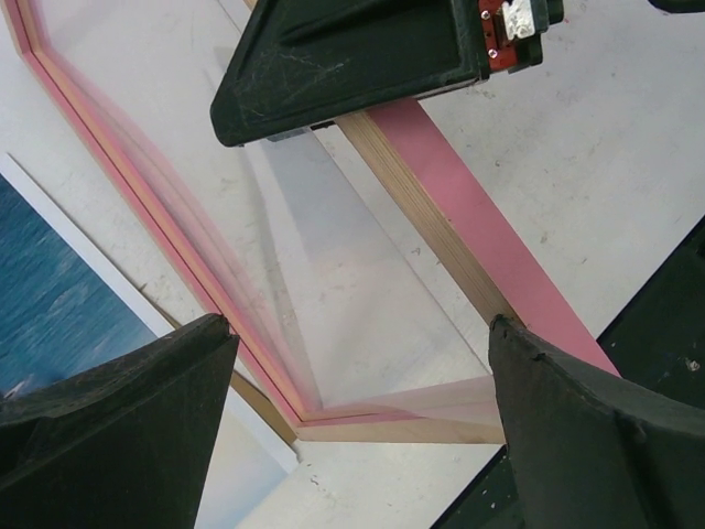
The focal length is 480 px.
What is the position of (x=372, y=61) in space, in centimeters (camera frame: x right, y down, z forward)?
(0.5, -5.2, 12.3)

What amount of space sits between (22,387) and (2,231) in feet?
0.47

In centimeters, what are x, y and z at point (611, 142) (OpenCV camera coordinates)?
(24.0, -11.2, 42.9)

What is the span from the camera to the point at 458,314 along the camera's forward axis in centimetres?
43.3

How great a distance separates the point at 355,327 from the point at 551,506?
0.35 metres

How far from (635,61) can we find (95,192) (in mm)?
516

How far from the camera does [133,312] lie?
0.44m

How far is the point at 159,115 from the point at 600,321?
0.45 meters

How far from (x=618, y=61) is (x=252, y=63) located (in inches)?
16.70

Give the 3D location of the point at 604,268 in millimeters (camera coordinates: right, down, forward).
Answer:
(232, 4, 427)

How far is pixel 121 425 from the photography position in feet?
0.28

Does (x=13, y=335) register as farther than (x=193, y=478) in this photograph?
Yes

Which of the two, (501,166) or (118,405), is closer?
(118,405)

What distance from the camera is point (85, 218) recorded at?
0.45 metres

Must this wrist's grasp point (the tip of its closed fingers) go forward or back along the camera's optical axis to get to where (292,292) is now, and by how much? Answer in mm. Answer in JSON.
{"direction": "forward", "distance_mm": 292}

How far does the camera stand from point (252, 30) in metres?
0.13

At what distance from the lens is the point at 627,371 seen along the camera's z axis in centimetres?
42.2

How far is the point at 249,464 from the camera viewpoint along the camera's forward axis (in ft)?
1.44

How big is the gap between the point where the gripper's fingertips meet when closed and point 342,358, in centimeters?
29.7

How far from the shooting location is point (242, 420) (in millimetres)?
440

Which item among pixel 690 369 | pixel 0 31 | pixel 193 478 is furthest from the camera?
pixel 0 31

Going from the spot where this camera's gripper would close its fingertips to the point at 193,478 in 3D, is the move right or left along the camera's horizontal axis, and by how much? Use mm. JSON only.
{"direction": "left", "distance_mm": 41}

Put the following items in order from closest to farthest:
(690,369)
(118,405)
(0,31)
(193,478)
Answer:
1. (118,405)
2. (193,478)
3. (690,369)
4. (0,31)

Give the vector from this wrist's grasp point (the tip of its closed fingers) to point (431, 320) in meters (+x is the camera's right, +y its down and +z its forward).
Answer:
(0.071, 0.032, 0.285)

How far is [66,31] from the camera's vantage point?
45.3 centimetres

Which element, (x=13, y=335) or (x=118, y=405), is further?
(x=13, y=335)

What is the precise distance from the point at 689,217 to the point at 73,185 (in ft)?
1.88
